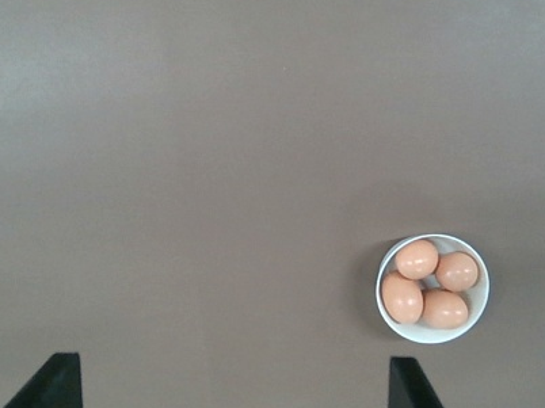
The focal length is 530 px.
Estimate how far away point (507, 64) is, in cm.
56.1
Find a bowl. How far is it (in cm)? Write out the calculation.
Position in the image: (416, 331)
Edges: (432, 235), (432, 343)
Size in pixels = 343 − 235 = 108 px
Physical size ≈ 11.3 cm
Depth = focal length × physical size / size in pixels = 530 × 11.3 / 108 = 55.5 cm
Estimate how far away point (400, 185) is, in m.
0.58
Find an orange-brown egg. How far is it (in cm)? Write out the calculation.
Position in the image: (401, 293)
Edges: (401, 275), (401, 323)
Size in pixels = 323 − 275 = 48 px
Physical size ≈ 4.9 cm
Depth = focal length × physical size / size in pixels = 530 × 4.9 / 48 = 54.1 cm
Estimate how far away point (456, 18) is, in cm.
55.5
